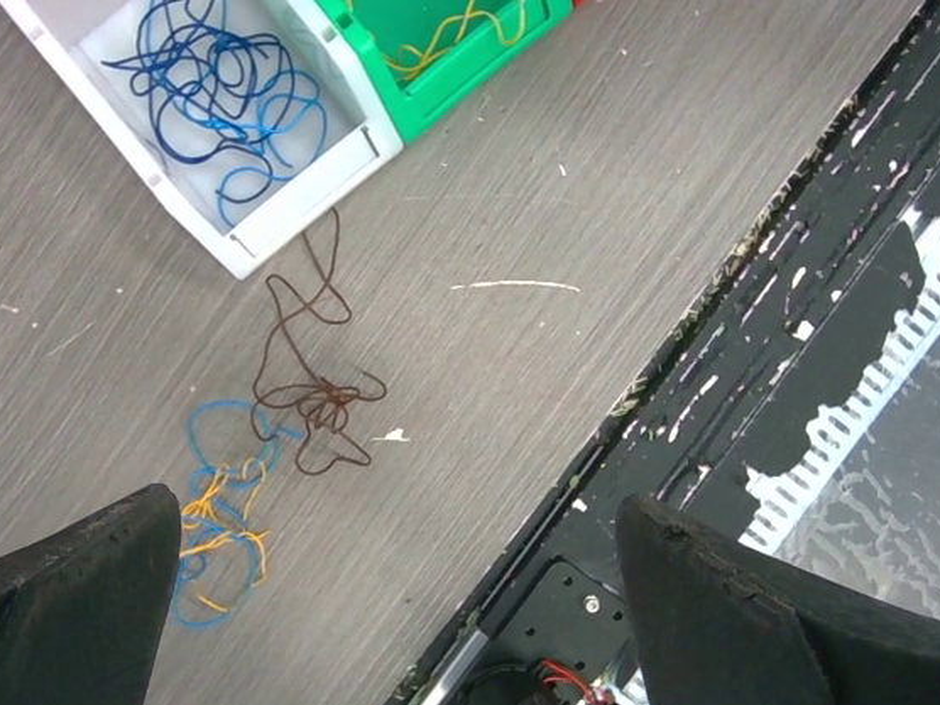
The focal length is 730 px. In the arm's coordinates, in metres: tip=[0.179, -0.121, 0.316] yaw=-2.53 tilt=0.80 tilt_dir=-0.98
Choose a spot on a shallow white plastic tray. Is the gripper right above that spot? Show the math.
Shallow white plastic tray: pixel (271, 218)
Going straight down, the gripper lands at: (393, 405)
Error right in the image ≈ -0.067 m
Error up in the image ≈ 0.106 m
Image right, in the arm's axes = (cos(yaw), sin(yaw)) = (cos(-2.53), sin(-2.53)) = (-0.819, -0.574)
Image up, in the arm's axes = (-sin(yaw), cos(yaw)) = (0.574, -0.819)
Move = error right × image right + error up × image up = -0.067 × (-0.819, -0.574) + 0.106 × (0.574, -0.819) = (0.116, -0.048) m
Target = tip + move = (0.179, -0.121) + (0.116, -0.048) = (0.295, -0.169) m
Length of the move = √(0.116² + (-0.048)²) = 0.126 m
Lined up (within 0.02 m)? 0.126 ≥ 0.02, so no
